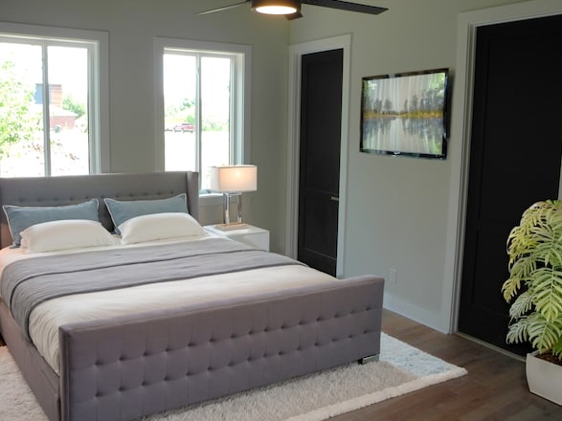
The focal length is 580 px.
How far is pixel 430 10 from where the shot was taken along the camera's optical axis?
4.30 m

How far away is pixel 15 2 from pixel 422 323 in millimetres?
3956

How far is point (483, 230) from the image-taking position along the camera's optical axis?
4.10 m

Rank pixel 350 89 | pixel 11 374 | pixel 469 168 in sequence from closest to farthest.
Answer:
pixel 11 374
pixel 469 168
pixel 350 89

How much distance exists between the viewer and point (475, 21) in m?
3.95

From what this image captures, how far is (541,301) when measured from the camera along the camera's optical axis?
3.05m

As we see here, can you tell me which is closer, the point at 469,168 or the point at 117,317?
the point at 117,317

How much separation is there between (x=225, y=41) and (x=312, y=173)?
1502 millimetres

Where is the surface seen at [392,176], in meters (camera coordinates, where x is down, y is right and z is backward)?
(-0.28, 0.90, -4.75)

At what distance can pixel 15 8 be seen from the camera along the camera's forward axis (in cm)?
439

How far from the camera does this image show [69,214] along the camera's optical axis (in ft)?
14.7

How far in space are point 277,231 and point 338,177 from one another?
0.98 meters

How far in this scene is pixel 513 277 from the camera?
336cm

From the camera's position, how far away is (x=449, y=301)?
4.31 m

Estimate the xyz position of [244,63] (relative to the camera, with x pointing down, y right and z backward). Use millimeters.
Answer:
(-1400, -347, -5554)

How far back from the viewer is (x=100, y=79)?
15.8 feet

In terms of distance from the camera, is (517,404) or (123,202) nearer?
(517,404)

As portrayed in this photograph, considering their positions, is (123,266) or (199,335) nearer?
(199,335)

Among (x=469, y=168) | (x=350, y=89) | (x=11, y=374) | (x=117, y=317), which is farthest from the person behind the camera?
(x=350, y=89)

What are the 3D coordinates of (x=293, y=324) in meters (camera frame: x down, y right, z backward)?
(0.64, 0.07, -3.28)

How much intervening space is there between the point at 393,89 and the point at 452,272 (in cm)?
150

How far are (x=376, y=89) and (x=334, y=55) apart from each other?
73cm

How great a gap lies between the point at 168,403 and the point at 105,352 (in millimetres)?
454
